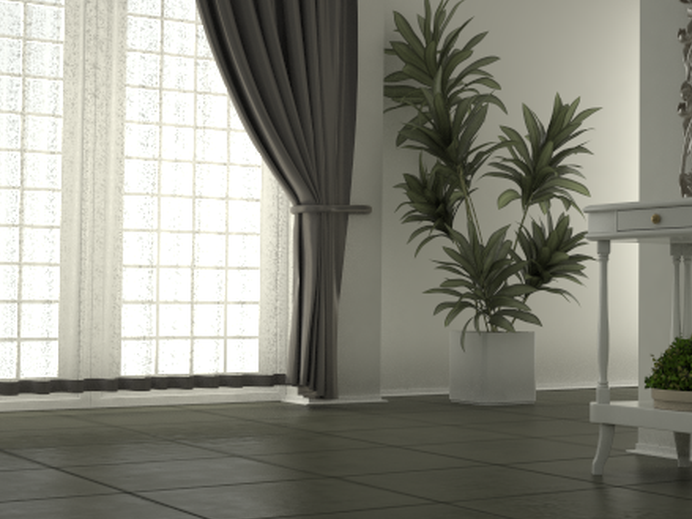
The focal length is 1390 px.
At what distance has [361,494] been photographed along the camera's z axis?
3706 millimetres

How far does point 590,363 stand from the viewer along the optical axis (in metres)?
8.03

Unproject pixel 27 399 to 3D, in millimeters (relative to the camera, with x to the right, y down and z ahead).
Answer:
(-1415, 627, 6377)

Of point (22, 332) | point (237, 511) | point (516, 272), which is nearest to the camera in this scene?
point (237, 511)

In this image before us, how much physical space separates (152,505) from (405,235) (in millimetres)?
4053

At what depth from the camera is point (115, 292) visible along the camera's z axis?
245 inches

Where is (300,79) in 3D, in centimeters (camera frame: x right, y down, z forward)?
(-21, -83, 649)

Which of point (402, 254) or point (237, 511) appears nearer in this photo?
point (237, 511)

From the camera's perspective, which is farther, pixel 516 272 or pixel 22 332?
pixel 516 272

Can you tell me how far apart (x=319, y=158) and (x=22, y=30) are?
1423 mm

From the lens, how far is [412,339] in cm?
744

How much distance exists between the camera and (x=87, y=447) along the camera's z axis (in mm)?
4875

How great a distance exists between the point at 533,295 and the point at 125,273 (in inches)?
100.0

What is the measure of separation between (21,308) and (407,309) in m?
2.21

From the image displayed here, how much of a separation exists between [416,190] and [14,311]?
2.08m

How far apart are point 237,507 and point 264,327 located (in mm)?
3104

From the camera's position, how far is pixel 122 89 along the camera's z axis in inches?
246

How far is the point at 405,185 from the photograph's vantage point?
7104 mm

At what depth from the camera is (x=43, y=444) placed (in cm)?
498

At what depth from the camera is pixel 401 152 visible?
7425mm

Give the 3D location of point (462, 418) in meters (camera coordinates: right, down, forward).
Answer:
(0.50, 0.69, 5.99)

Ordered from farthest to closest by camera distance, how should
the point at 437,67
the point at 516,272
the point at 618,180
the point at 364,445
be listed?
the point at 618,180
the point at 437,67
the point at 516,272
the point at 364,445
